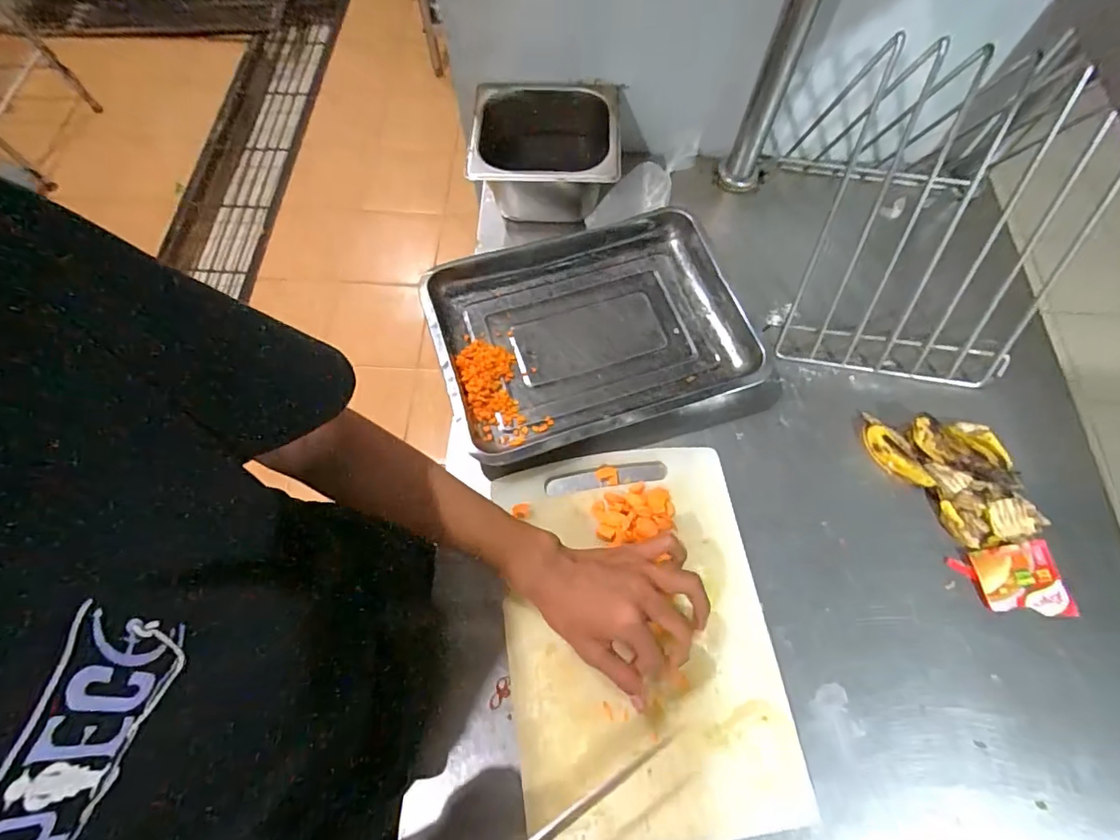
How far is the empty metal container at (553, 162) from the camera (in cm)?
65.5
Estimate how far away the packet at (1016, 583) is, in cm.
50.8
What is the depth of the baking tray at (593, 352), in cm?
59.8
